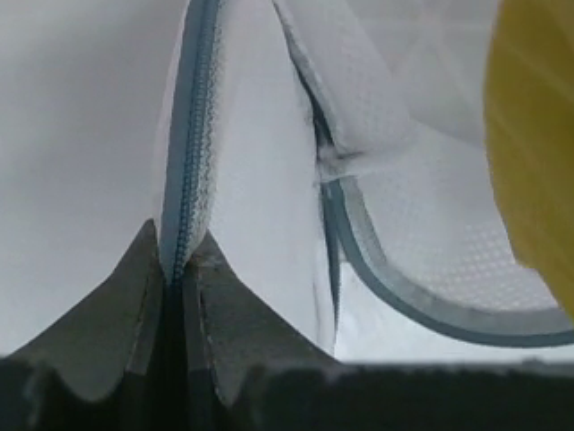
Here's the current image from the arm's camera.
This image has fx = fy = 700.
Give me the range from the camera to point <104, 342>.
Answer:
82 mm
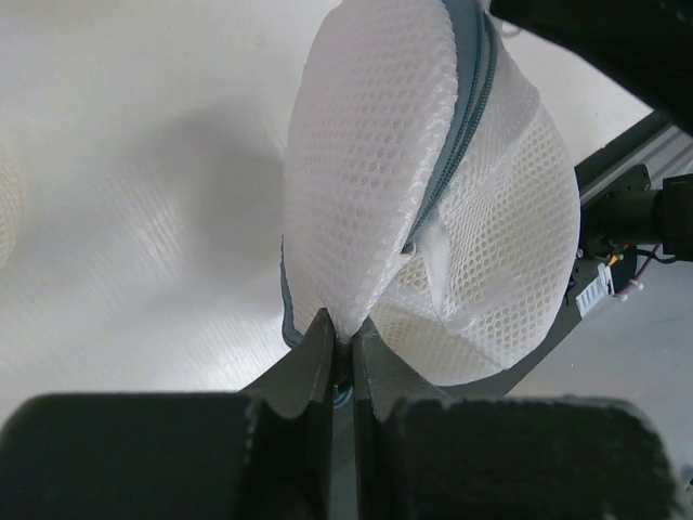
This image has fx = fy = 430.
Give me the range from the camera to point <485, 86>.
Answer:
111 mm
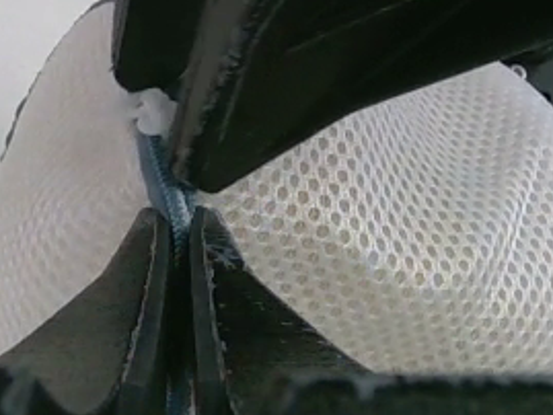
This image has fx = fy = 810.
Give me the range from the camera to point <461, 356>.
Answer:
176 mm
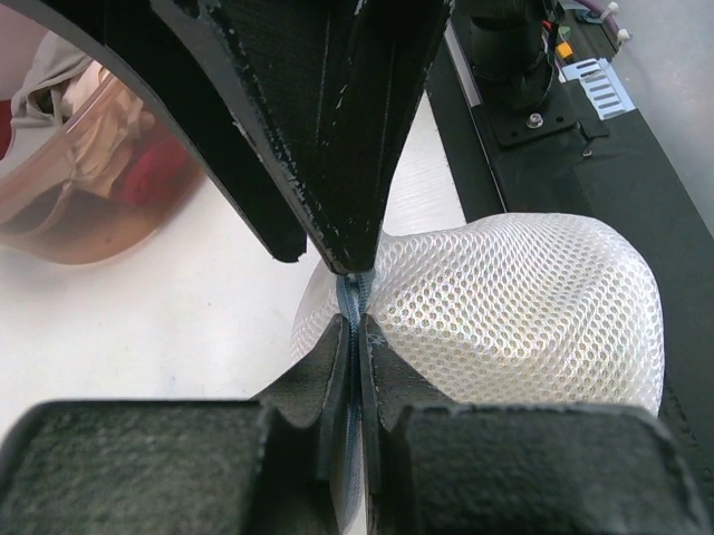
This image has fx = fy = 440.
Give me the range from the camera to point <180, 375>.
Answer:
413 mm
